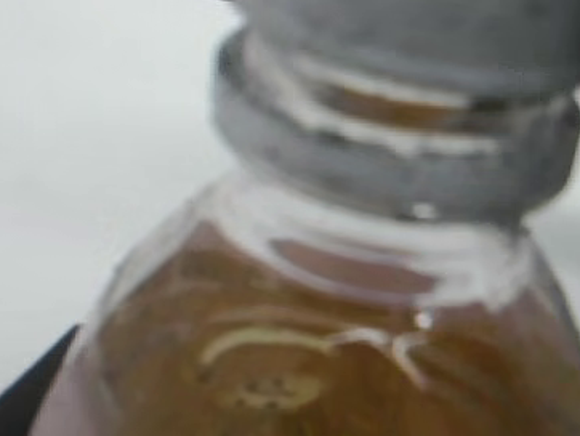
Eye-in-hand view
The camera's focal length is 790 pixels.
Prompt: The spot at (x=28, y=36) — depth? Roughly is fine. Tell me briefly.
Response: 49 centimetres or so.

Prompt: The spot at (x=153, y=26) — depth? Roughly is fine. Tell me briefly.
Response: 53 centimetres or so.

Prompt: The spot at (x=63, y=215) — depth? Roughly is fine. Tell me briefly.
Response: 34 centimetres or so.

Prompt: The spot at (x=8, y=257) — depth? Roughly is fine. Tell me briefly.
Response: 31 centimetres or so.

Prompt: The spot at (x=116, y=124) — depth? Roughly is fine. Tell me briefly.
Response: 41 centimetres or so.

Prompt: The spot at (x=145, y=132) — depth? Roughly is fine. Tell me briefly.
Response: 41 centimetres or so.

